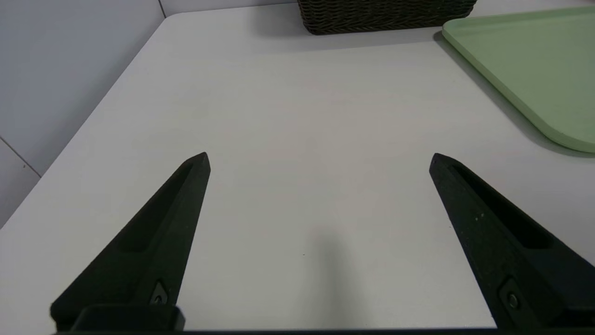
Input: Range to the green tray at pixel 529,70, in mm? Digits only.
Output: 325
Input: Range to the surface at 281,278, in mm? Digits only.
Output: 185
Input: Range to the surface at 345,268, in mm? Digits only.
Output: 186
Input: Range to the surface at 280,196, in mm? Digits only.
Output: 231
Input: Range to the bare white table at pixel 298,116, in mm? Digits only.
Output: 302
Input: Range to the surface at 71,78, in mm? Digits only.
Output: 336
